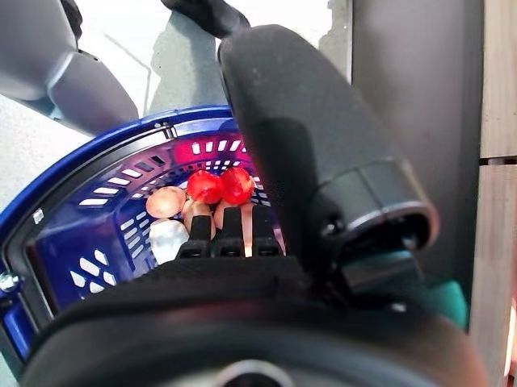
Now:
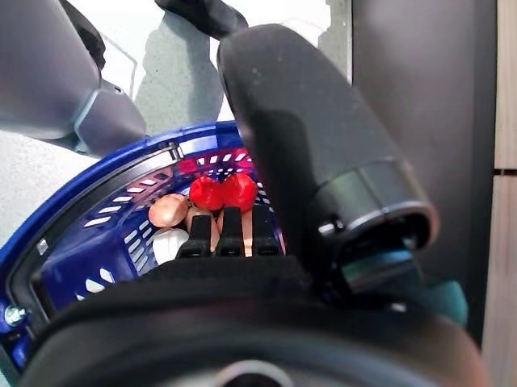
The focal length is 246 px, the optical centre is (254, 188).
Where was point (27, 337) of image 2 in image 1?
[19, 305]
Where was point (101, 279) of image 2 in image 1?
[95, 260]
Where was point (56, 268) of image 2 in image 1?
[50, 242]
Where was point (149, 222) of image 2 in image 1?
[146, 214]
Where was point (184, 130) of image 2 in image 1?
[180, 110]
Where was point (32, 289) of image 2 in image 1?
[26, 255]
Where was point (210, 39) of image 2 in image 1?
[213, 38]
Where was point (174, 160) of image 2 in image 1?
[167, 139]
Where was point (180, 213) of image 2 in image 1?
[177, 204]
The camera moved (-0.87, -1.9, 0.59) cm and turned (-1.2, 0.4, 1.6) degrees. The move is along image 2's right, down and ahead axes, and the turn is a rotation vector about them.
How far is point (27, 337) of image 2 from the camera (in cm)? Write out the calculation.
Match in image 1: (19, 305)
Lens distortion: too large to triangulate
Depth ≈ 15.9 cm
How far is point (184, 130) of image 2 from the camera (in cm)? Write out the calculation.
Match in image 1: (180, 110)
Lens distortion: small
With the camera's turn undone = (180, 110) rotated by (1.2, -0.4, -1.6) degrees = (175, 106)
Disparity in y = 106 − 130 = -24 px
Pixels from centre = 106 − 188 = -82 px
Depth = (focal length × move down − pixels from centre × move ahead) ÷ disparity = (246 × (-1.9) − (-82) × 0.59) ÷ (-24) = (-467.4 − (-48.38)) ÷ (-24) = -419.02 ÷ (-24) = 17.5 cm
